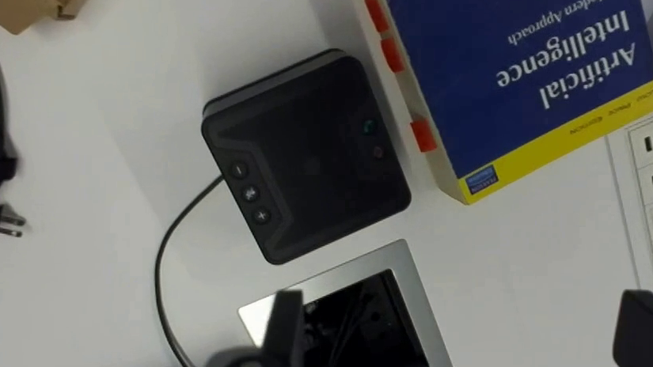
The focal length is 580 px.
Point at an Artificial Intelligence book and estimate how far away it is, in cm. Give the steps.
Pixel: (535, 63)
Edges: (401, 87), (641, 6)
Size in pixels = √((641 − 401)² + (87 − 6)²) = 253 px
Real size ≈ 19.1 cm
Depth = focal length × real size ÷ size in pixels = 580 × 19.1 ÷ 253 = 43.8 cm
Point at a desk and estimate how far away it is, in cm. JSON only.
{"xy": [100, 300], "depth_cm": 49.0}
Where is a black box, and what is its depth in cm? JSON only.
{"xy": [309, 158], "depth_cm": 41.0}
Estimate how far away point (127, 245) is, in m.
0.48
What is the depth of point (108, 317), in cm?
49.6
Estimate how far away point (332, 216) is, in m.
0.43
